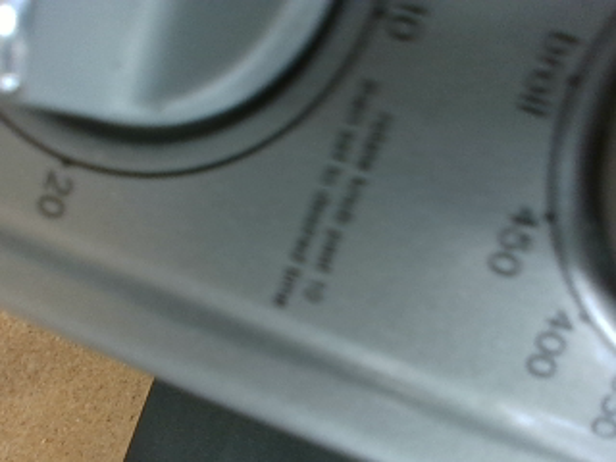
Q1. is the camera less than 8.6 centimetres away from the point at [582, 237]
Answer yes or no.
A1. Yes

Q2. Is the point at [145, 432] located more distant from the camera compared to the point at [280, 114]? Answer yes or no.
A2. Yes

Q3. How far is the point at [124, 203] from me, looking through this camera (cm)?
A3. 5.5

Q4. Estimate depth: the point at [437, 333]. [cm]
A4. 5.3

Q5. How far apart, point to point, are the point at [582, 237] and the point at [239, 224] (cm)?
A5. 3.0

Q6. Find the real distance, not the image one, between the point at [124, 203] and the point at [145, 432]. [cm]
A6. 44.0

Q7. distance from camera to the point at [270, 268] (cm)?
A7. 5.4

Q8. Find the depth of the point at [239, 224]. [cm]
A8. 5.4

